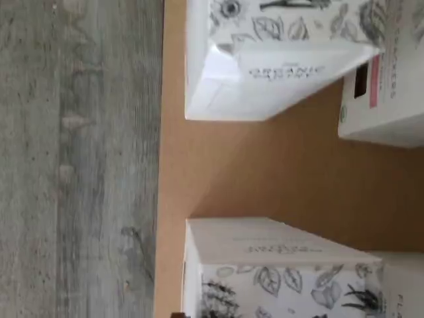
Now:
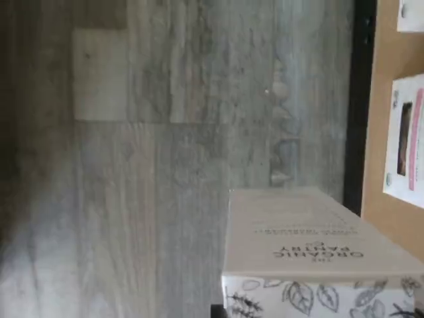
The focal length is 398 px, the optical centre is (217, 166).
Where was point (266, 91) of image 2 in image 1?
[52, 4]
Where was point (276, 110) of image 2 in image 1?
[67, 29]
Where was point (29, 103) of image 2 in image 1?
out of view
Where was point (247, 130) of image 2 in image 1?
[26, 53]
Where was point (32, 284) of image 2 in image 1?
out of view
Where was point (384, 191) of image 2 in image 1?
[186, 115]
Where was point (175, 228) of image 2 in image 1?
out of view
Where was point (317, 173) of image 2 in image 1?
[127, 115]
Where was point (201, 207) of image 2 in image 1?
out of view
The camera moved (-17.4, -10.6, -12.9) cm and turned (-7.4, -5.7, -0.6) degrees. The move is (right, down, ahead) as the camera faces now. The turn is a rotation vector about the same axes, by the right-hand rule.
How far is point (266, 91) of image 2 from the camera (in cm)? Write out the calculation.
In image 1: (52, 4)
Lens distortion: small
With the camera's turn undone = (52, 4) rotated by (7.4, 5.7, 0.6) degrees = (90, -54)
Parallax in x = 90 - 266 = -176 px
Pixels from centre = 90 - 217 = -127 px
Depth = (focal length * move right - pixels from centre * move ahead) / parallax = (398 * (-17.4) - (-127) * (-12.9)) / (-176) = (-6925.2 - 1638.3) / (-176) = -8563.5 / (-176) = 48.7 cm
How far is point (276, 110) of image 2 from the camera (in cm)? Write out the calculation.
In image 1: (67, 29)
Lens distortion: small
With the camera's turn undone = (67, 29) rotated by (7.4, 5.7, 0.6) degrees = (106, -27)
Parallax in x = 106 - 276 = -170 px
Pixels from centre = 106 - 217 = -111 px
Depth = (focal length * move right - pixels from centre * move ahead) / parallax = (398 * (-17.4) - (-111) * (-12.9)) / (-170) = (-6925.2 - 1431.9) / (-170) = -8357.1 / (-170) = 49.2 cm
